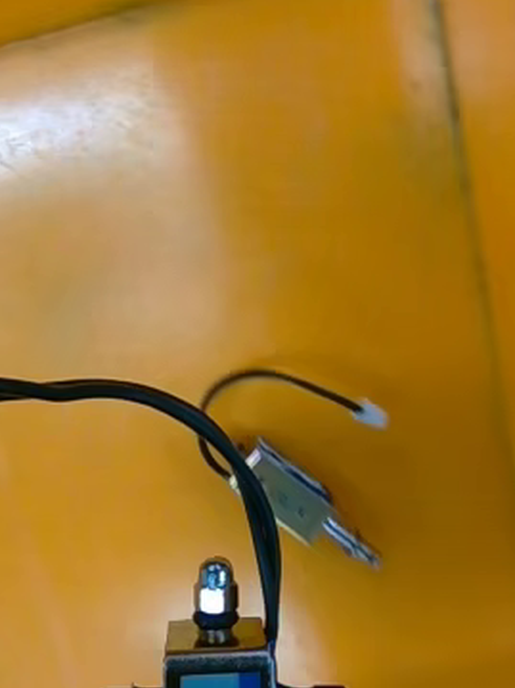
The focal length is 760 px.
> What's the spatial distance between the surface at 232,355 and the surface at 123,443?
around 4.3 cm
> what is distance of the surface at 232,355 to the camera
around 22.3 cm
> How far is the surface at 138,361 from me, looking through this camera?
around 22.3 cm
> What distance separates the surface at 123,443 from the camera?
around 22.8 cm
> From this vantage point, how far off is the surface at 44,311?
around 22.0 cm
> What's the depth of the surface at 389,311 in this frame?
around 22.0 cm
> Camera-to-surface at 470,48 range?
around 19.8 cm
